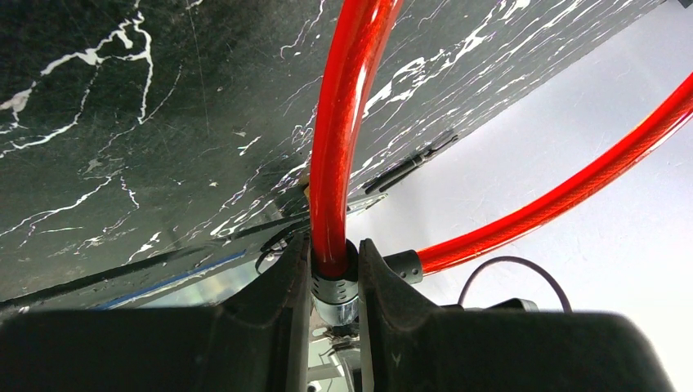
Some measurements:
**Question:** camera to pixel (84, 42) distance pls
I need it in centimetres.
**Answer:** Approximately 7.5 centimetres.

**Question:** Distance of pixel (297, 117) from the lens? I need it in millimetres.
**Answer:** Around 171 millimetres.

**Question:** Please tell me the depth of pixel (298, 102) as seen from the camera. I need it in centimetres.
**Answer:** Roughly 15.7 centimetres.

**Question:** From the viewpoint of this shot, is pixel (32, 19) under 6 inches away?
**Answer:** yes

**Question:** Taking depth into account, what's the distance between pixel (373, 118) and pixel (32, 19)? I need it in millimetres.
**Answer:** Looks like 196 millimetres.

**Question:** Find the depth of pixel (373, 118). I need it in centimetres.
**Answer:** 24.2 centimetres.

